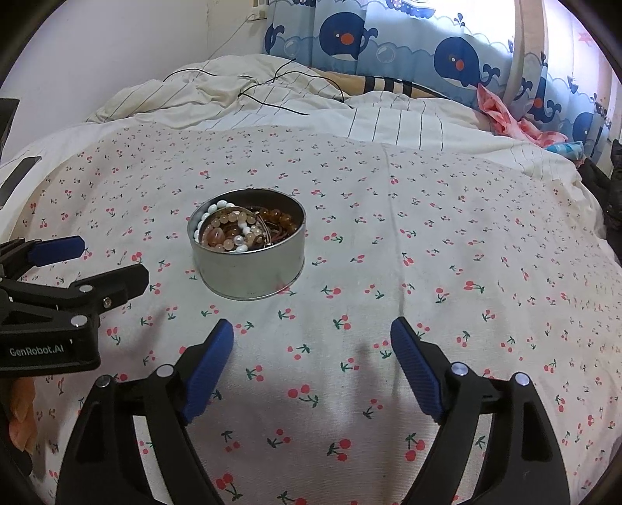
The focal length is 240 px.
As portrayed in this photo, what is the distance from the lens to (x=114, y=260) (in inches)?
7.64

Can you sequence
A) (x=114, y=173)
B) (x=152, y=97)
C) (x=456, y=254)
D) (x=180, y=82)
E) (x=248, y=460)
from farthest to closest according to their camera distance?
(x=180, y=82) > (x=152, y=97) > (x=114, y=173) > (x=456, y=254) > (x=248, y=460)

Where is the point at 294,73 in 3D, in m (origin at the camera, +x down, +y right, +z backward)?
(-0.702, -0.066, -0.696)

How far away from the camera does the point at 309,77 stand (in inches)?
27.52

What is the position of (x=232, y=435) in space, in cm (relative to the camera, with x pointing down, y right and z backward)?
(10.3, -4.7, -10.7)

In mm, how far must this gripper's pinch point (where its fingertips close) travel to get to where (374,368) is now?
50

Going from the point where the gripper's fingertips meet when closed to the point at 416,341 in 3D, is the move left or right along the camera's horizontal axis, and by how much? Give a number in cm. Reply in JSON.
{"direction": "right", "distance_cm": 4.2}

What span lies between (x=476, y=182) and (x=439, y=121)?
0.900ft

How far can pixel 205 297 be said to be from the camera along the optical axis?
174 millimetres

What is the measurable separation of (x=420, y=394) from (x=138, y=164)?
1.823ft

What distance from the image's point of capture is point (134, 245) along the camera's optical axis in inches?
8.06

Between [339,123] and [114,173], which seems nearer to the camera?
[114,173]

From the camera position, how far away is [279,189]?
297 millimetres

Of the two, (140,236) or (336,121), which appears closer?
(140,236)

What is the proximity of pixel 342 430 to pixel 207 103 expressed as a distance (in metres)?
0.841

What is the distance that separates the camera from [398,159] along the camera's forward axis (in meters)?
0.344

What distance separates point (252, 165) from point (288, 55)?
2.694 ft

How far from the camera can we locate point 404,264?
19.4cm

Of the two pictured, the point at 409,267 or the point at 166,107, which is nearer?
the point at 409,267

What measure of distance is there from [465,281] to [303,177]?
243 mm

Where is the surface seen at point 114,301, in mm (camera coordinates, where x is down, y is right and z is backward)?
(20, -98, -88)

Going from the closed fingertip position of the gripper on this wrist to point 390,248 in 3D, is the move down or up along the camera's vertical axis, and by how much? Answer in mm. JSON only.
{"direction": "up", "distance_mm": 47}

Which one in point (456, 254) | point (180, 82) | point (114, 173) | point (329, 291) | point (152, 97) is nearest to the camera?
point (329, 291)

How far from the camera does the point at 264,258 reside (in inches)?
6.35

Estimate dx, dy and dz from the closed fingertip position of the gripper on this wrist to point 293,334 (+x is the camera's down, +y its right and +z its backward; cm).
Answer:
(1.3, -1.3, -2.6)

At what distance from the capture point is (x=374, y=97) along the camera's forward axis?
66.5 cm

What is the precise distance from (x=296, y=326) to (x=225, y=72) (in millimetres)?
858
